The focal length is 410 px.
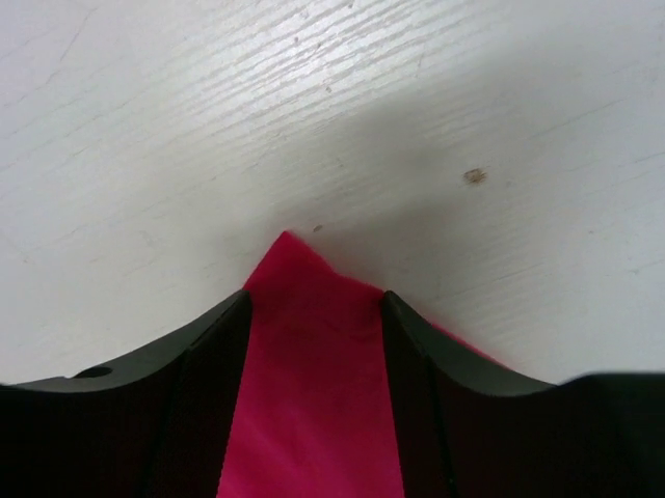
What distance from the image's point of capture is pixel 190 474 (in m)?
0.089

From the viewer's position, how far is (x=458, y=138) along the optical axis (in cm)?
12.2

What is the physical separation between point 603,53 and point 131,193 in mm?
151

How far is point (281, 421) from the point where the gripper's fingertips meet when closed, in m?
0.055

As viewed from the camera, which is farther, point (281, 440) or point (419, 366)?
point (281, 440)

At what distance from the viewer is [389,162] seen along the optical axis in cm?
12.7

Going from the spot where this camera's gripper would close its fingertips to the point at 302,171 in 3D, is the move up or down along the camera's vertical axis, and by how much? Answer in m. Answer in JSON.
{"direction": "up", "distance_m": 0.044}

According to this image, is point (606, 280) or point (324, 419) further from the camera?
point (324, 419)

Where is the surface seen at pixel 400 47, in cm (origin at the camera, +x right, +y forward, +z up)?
(1.9, 11.4, 5.9)

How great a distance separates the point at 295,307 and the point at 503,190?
3.15 inches

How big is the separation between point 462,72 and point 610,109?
0.043m

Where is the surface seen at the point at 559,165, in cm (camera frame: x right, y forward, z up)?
(6.8, 12.1, 2.7)

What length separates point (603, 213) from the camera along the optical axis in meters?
0.125

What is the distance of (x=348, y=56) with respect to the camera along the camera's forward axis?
0.117 meters

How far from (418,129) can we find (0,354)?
0.642ft

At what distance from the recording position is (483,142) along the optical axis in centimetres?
12.1

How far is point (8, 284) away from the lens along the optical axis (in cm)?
16.1

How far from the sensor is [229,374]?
0.120 meters

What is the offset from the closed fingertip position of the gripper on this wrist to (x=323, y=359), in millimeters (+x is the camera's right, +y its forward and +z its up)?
(3, 6, -23)

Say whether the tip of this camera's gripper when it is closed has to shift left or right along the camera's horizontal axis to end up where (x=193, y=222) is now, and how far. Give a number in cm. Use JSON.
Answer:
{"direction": "left", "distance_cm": 4.2}

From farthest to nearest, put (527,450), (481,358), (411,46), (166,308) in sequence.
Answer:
(166,308), (411,46), (481,358), (527,450)

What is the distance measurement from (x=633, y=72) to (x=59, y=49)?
0.169 meters

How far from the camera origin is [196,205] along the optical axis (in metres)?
0.140

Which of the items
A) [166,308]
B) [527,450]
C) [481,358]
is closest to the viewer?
[527,450]

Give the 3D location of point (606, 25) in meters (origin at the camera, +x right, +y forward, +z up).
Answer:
(0.073, 0.107, 0.061)

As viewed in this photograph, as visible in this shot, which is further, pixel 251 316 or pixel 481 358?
pixel 251 316

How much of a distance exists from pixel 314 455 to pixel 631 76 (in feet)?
0.553
